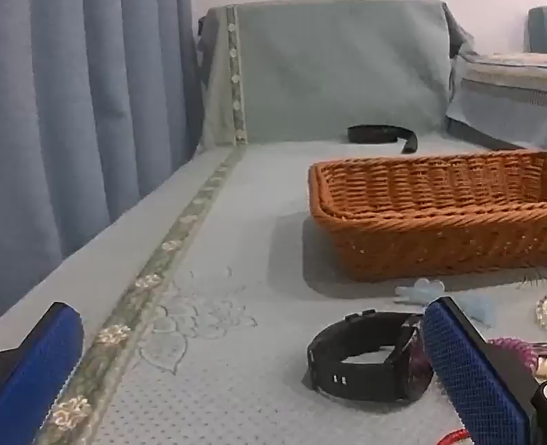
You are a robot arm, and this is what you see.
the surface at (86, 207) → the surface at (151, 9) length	0.49 meters
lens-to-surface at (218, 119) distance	1.23 meters
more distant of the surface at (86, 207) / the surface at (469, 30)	the surface at (469, 30)
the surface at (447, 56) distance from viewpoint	1.19 meters
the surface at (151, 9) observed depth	0.85 meters
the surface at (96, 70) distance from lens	0.71 meters
